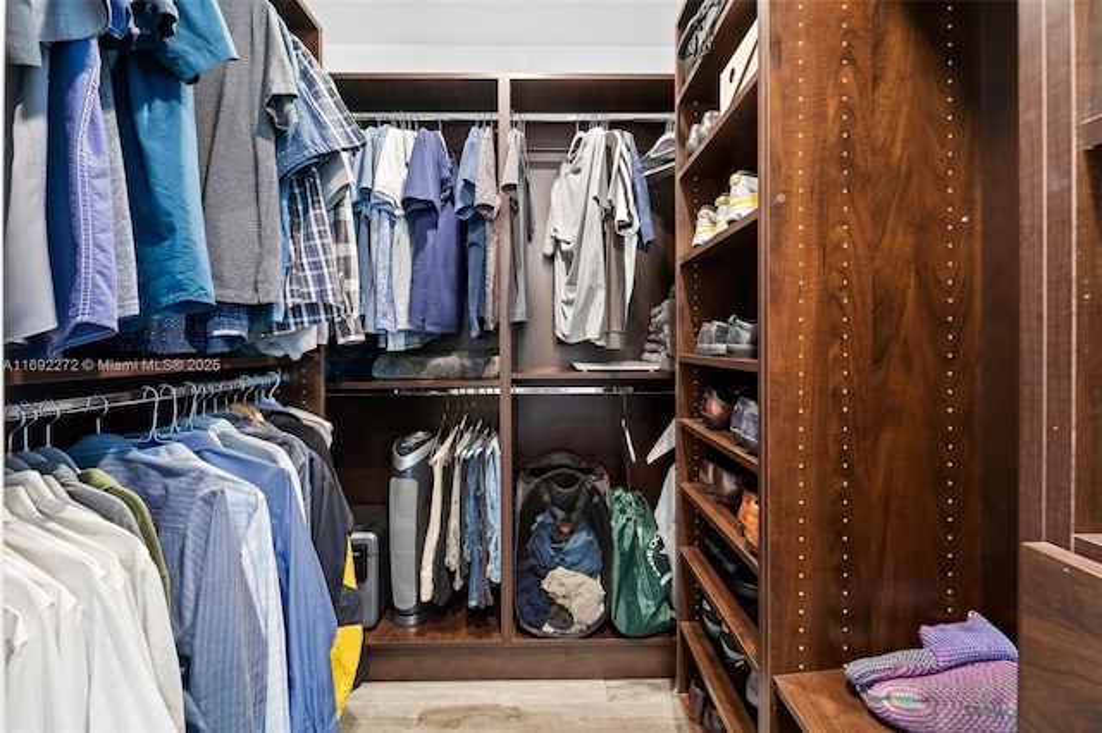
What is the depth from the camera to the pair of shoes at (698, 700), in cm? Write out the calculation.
Opposite edges: (698, 682), (698, 725)
Actual size across the line of sight ≈ 12.8 cm
Size in the image = 725 - 682 = 43 px
Focal length ≈ 560 px
Depth = focal length · actual size / size in the image = 560 · 12.8 / 43 = 166.7 cm
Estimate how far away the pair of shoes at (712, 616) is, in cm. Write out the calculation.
Opposite edges: (702, 598), (719, 637)
Actual size across the line of sight ≈ 12.0 cm
Size in the image = √((719 - 702)² + (637 - 598)²) = 43 px
Depth = focal length · actual size / size in the image = 560 · 12.0 / 43 = 156.3 cm
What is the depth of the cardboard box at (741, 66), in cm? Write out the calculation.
Opposite edges: (756, 19), (720, 114)
Actual size across the line of sight ≈ 23.9 cm
Size in the image = √((756 - 720)² + (114 - 19)²) = 102 px
Depth = focal length · actual size / size in the image = 560 · 23.9 / 102 = 131.2 cm
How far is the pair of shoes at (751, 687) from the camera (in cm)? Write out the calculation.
Opposite edges: (752, 671), (752, 707)
Actual size across the line of sight ≈ 8.4 cm
Size in the image = 707 - 671 = 36 px
Depth = focal length · actual size / size in the image = 560 · 8.4 / 36 = 130.7 cm
